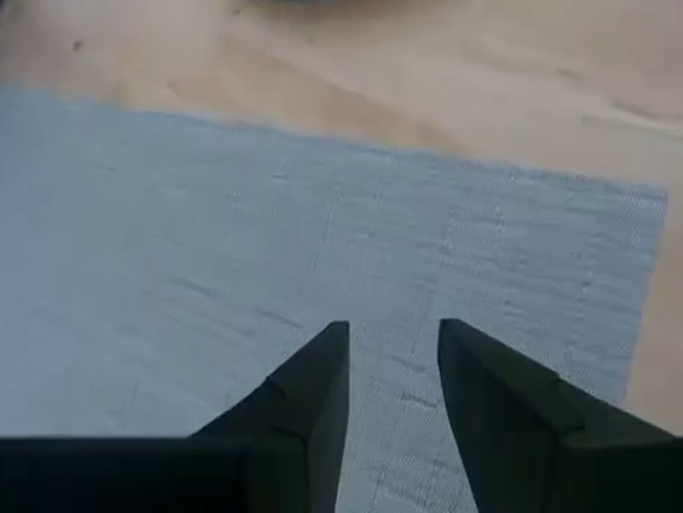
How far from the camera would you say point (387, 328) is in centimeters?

Roughly 19.5 centimeters.

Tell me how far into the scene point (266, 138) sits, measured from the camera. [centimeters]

The camera is 23.9 centimeters from point (266, 138).

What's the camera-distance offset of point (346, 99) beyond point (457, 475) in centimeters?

by 5.2 centimeters

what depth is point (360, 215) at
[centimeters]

The camera is 21.0 centimeters from point (360, 215).

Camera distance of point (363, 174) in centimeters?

Estimated at 21.4 centimeters.

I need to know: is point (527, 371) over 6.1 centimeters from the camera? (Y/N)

Y

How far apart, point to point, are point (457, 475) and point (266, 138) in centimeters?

roughly 17.8 centimeters

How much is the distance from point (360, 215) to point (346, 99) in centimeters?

About 6.0 centimeters.

